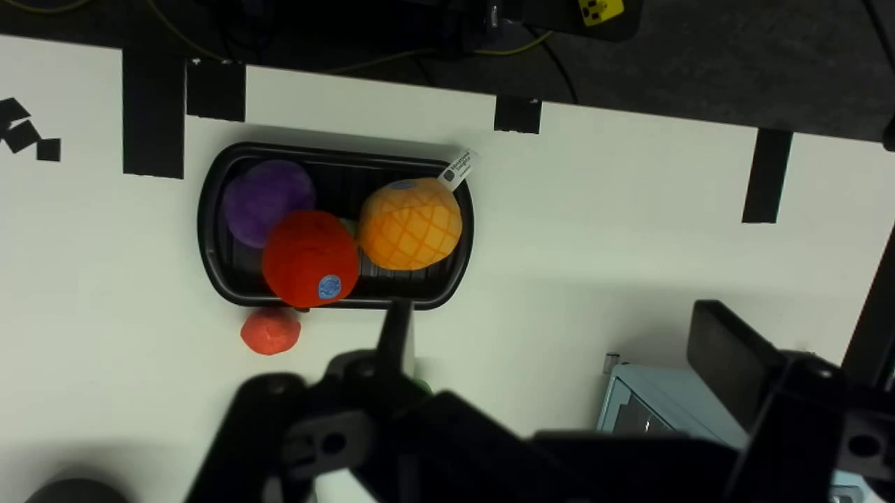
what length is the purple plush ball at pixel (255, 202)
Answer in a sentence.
Tip to tip, the purple plush ball at pixel (255, 202) measures about 3.3 in.

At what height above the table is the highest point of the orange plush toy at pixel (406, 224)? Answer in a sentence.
The top of the orange plush toy at pixel (406, 224) is 2.9 in above the table.

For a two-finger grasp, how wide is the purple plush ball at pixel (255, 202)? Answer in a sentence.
In reality, the purple plush ball at pixel (255, 202) is 2.0 in wide.

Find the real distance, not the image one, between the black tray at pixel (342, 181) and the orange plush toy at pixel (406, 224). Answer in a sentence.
The segment joining the black tray at pixel (342, 181) and the orange plush toy at pixel (406, 224) has a length of 3.5 in.

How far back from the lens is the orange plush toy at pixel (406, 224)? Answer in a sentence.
In camera coordinates, the orange plush toy at pixel (406, 224) has a depth of 17.7 in.

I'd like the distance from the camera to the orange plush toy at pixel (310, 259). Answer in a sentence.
Along the camera's viewing axis, the orange plush toy at pixel (310, 259) is 15.9 in out.

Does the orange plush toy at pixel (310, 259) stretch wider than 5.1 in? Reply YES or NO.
NO

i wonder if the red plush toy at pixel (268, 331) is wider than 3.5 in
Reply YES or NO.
NO

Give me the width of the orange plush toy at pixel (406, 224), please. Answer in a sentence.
Edge to edge, the orange plush toy at pixel (406, 224) spans 3.7 in.

